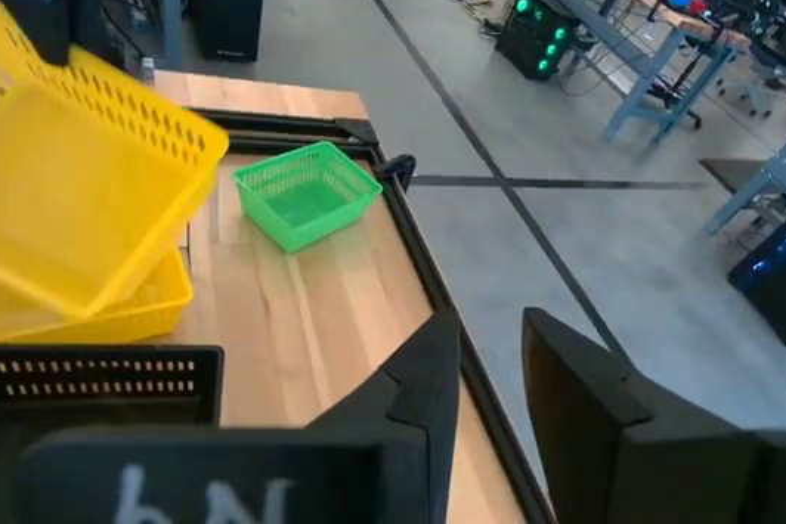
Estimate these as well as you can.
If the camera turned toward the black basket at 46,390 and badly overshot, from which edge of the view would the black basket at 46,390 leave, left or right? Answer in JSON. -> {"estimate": "right"}
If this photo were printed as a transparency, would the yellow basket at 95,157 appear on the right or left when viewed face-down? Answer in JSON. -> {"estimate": "right"}
